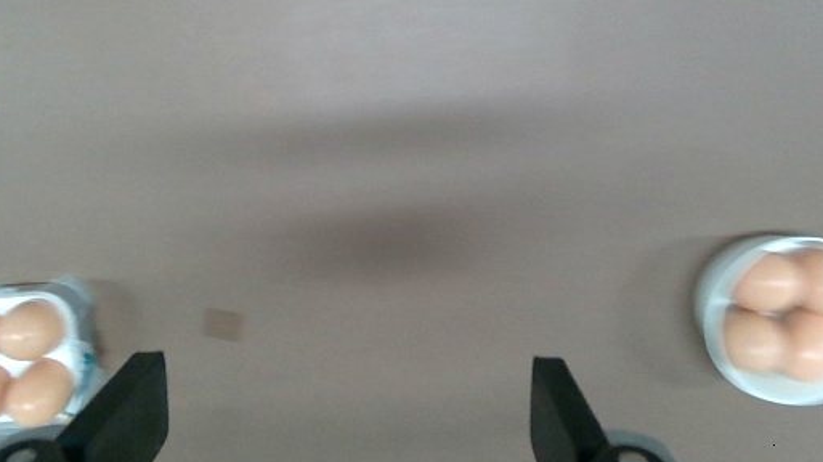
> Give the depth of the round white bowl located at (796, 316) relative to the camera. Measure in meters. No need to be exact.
0.43 m
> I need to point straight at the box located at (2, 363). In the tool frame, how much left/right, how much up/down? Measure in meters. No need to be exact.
left: 0.27 m; down: 0.13 m
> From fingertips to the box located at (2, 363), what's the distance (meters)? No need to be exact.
0.40 m
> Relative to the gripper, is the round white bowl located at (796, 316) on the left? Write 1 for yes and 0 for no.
0
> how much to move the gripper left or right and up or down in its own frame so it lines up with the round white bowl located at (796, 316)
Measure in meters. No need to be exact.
right: 0.29 m; down: 0.09 m
